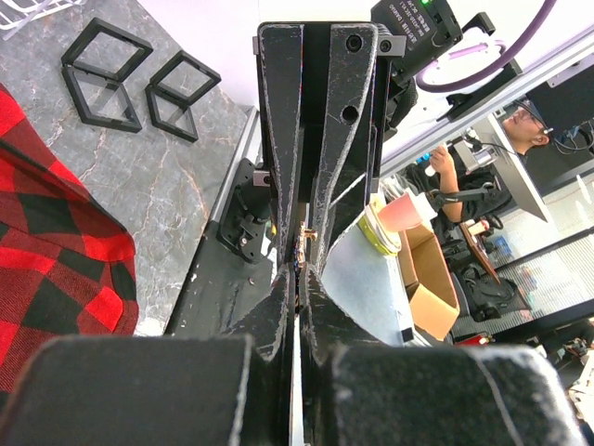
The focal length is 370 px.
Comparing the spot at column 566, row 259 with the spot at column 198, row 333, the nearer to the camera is the spot at column 198, row 333.
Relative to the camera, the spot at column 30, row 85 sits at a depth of 14 inches.
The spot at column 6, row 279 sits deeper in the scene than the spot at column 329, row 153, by 3 inches.
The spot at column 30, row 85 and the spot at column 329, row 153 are 14 inches apart.
